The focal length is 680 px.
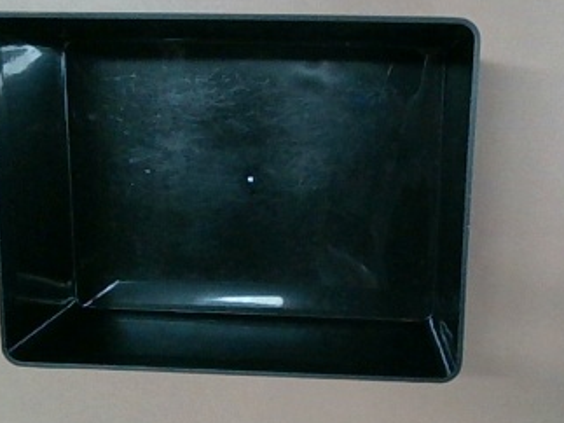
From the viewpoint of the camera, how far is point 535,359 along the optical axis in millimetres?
548

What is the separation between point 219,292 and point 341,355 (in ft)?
0.427

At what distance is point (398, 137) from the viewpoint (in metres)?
0.532

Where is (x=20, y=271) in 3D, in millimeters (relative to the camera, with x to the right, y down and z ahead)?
(-191, 44, 513)

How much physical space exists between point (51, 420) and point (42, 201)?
0.207 metres

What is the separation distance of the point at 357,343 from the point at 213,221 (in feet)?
0.507

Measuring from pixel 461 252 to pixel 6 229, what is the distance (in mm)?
321

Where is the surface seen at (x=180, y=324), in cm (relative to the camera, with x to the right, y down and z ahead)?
(-8.1, 9.2, 56.2)

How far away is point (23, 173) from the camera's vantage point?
0.517 metres

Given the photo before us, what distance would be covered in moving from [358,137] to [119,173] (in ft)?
0.653

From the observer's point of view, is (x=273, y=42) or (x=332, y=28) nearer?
(x=332, y=28)

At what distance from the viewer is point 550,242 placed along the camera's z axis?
530 mm

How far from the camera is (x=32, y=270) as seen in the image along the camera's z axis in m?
0.528

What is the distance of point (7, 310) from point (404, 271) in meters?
0.300

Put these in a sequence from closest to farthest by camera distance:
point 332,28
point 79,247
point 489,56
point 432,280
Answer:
point 332,28 < point 489,56 < point 432,280 < point 79,247

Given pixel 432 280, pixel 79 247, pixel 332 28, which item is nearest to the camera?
pixel 332 28

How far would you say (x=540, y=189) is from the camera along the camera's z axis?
524mm

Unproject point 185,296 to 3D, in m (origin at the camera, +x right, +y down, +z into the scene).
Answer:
(-0.080, 0.072, 0.580)

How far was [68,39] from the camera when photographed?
54.1 centimetres

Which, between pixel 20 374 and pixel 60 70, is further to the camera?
pixel 20 374

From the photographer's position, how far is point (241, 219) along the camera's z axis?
562mm

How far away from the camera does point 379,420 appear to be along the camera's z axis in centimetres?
57.6

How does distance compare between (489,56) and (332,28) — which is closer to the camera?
(332,28)
